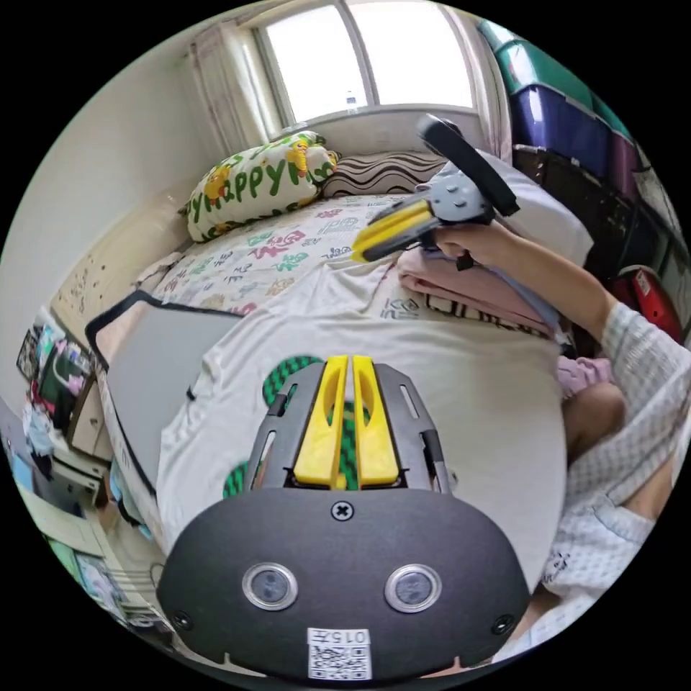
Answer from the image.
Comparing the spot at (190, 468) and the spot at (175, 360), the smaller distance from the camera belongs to the spot at (190, 468).
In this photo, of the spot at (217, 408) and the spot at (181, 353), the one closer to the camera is the spot at (217, 408).
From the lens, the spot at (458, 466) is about 21.2 cm away.
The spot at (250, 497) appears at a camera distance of 4.6 cm.
